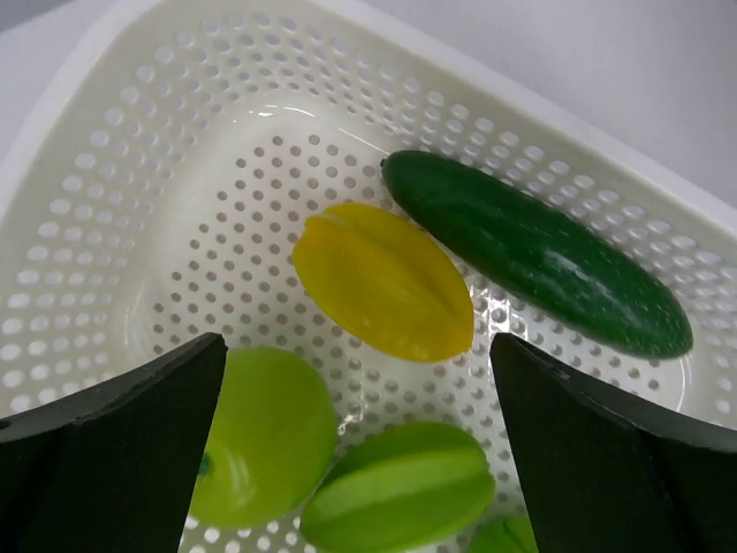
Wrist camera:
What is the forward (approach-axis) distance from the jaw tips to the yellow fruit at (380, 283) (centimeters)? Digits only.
4.5
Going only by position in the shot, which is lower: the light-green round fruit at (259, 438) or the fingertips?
the light-green round fruit at (259, 438)
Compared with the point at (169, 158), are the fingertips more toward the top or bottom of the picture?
bottom
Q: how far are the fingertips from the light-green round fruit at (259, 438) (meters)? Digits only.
0.068
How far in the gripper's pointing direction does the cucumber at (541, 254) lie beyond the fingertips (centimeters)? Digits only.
5.7
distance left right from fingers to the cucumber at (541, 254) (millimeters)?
right by 81
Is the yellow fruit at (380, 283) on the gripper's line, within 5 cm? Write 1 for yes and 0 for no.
1
